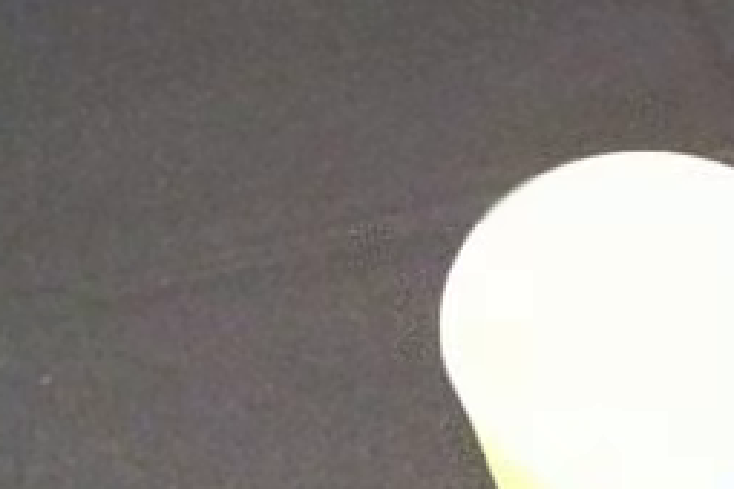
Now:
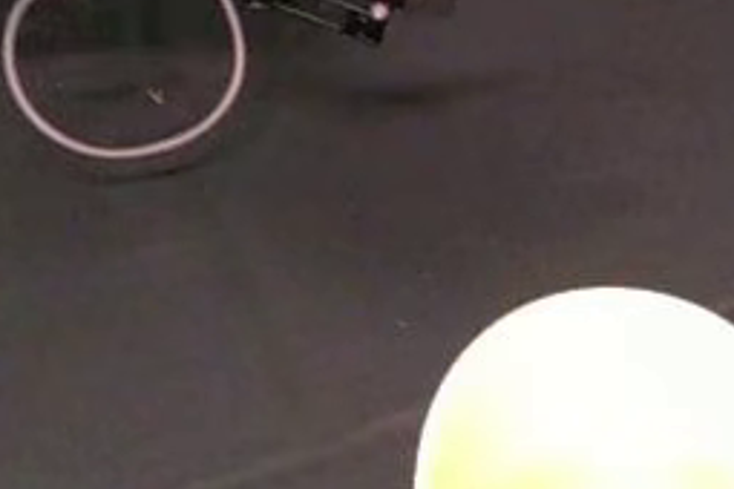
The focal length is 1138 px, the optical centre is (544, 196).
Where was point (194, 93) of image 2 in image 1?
out of view
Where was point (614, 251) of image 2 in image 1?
out of view
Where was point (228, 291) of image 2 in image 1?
out of view
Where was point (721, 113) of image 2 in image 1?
out of view
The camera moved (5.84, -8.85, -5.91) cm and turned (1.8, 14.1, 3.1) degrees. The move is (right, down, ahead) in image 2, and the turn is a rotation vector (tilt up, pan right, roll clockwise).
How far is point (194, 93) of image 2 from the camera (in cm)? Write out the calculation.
Match in image 1: out of view, so can't triangulate
Depth by eye ≈ 47.1 cm
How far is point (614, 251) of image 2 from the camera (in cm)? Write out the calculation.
Match in image 1: out of view, so can't triangulate
Depth by eye ≈ 44.4 cm
